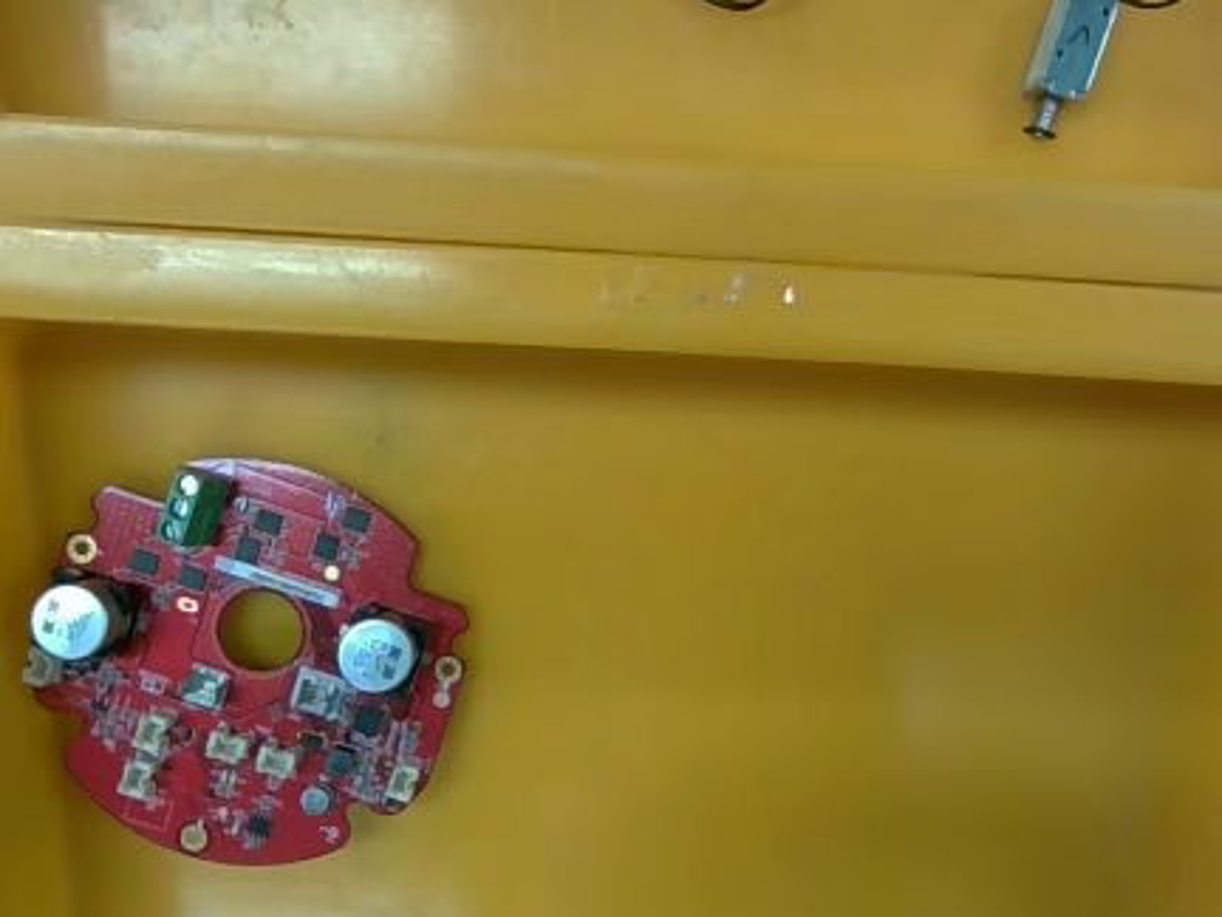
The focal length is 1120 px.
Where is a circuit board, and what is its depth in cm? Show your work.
Position in the image: (168, 728)
Edge pixels: (48, 588), (443, 736)
Size in pixels = √((443 − 48)² + (736 − 588)²) = 422 px
Physical size ≈ 8.8 cm
Depth = focal length × physical size / size in pixels = 1120 × 8.8 / 422 = 23.4 cm
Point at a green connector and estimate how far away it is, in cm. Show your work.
Position in the image: (196, 508)
Edge pixels: (181, 544), (207, 472)
Size in pixels = √((207 − 181)² + (544 − 472)²) = 77 px
Physical size ≈ 1.6 cm
Depth = focal length × physical size / size in pixels = 1120 × 1.6 / 77 = 23.3 cm
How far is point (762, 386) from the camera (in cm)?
24.5
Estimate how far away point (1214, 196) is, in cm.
17.8
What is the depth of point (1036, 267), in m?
0.180
